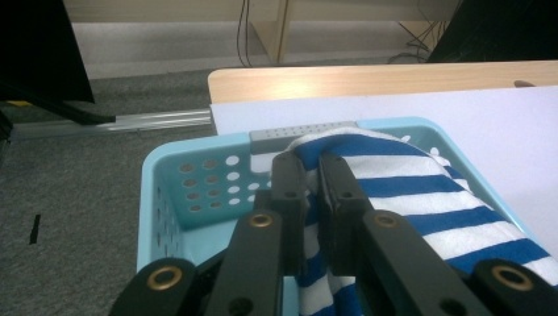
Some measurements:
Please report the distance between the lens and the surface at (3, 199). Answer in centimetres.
Around 90.4 cm.
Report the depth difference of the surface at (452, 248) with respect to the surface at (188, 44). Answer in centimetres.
Looks like -139.9 cm.
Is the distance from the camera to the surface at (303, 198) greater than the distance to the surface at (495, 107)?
No.
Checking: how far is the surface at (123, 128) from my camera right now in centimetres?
Its depth is about 111.7 cm.
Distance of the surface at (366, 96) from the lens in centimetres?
Around 37.7 cm.
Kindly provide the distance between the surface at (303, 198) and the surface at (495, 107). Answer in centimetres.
It's about 45.5 cm.
